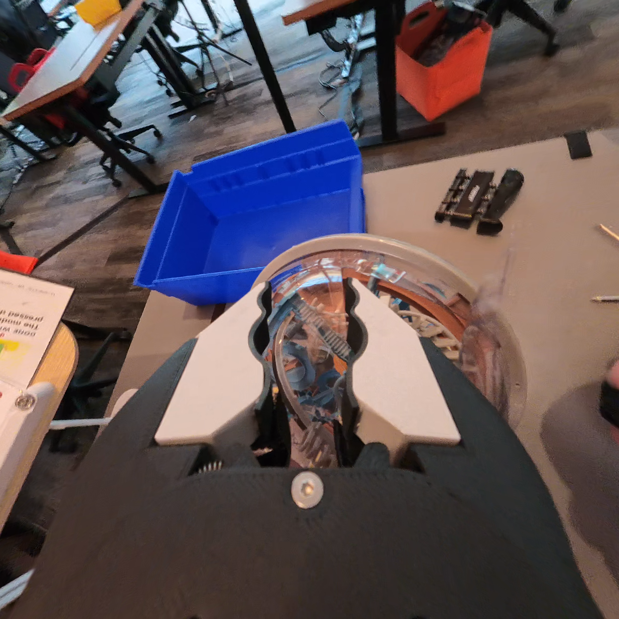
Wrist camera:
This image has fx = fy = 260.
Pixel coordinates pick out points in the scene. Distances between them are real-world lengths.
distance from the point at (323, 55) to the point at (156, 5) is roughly 1.19 m
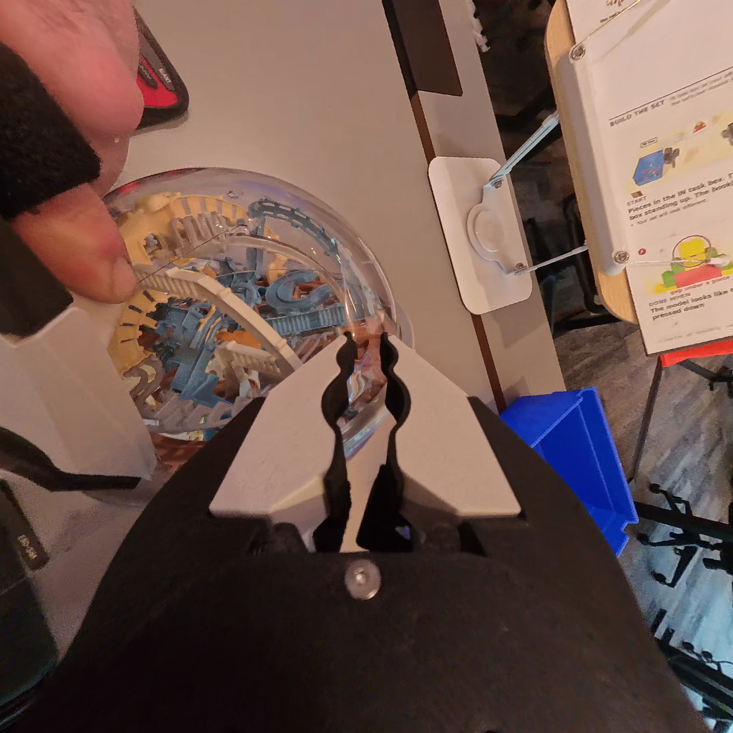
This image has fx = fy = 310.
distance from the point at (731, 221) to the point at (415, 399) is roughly 0.41 m
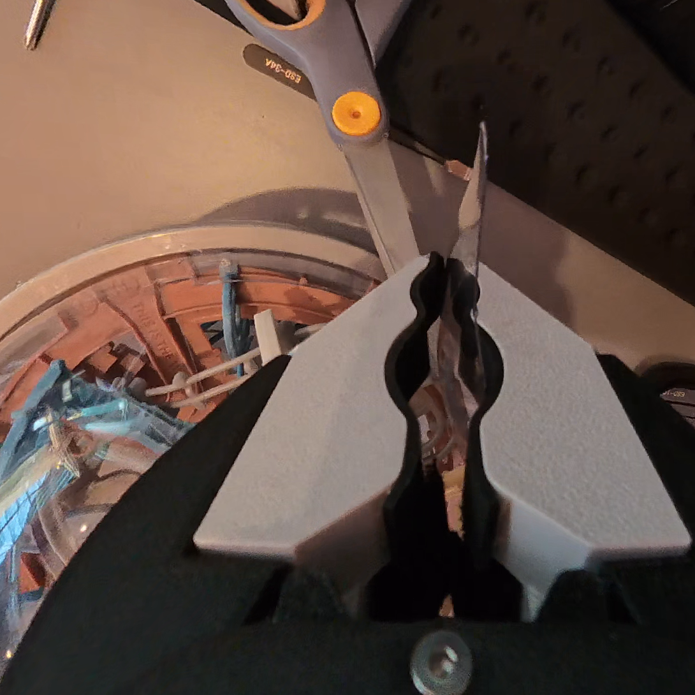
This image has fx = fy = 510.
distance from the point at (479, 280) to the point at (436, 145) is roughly 0.15 m
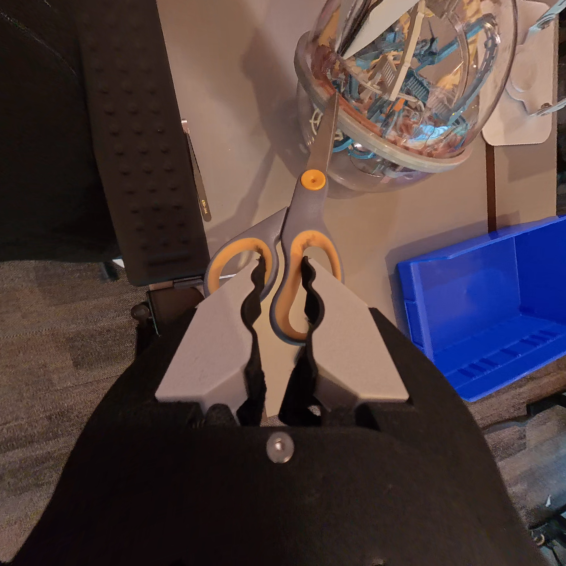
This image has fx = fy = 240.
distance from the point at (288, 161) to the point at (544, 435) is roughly 2.70 m
